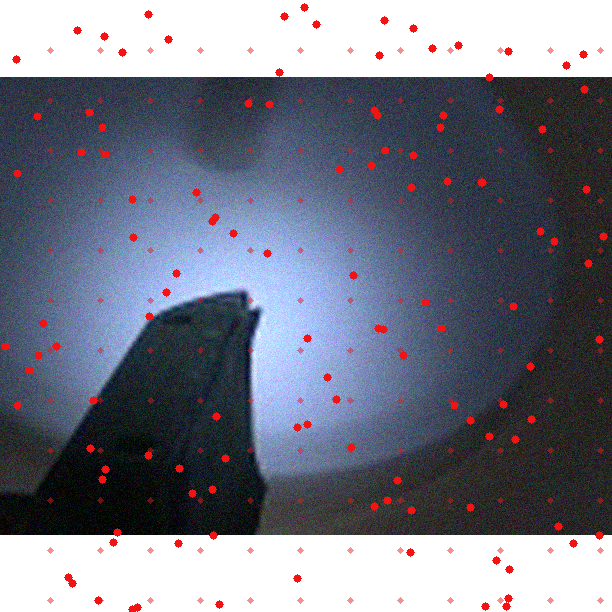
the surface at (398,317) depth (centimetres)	25.2
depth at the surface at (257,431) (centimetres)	21.8
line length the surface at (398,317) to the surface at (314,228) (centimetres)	3.4
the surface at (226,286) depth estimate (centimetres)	24.1
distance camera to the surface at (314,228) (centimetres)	26.3
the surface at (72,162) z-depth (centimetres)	25.3
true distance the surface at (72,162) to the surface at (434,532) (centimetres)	13.1
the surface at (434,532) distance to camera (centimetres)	22.6
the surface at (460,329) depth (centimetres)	25.5
